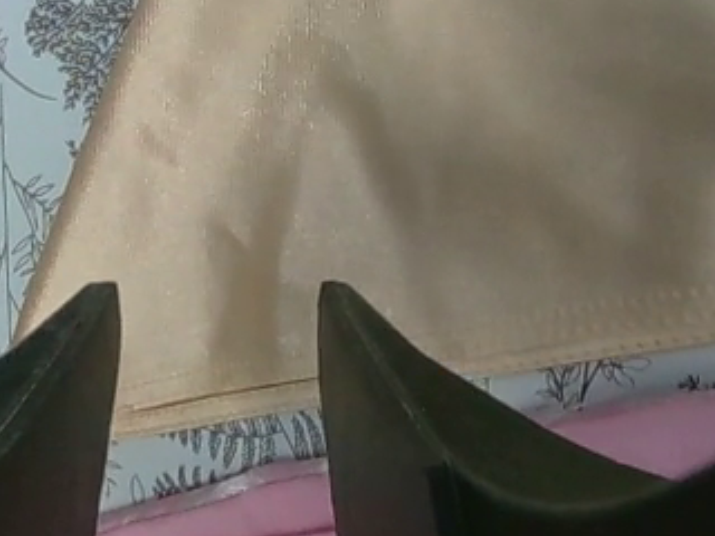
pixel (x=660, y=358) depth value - 0.190 metres
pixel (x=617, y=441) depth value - 0.183 metres
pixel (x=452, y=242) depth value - 0.203 metres
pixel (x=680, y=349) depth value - 0.187 metres
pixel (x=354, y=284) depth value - 0.213 metres
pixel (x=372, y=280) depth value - 0.211 metres
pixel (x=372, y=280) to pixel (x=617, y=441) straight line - 0.062 metres
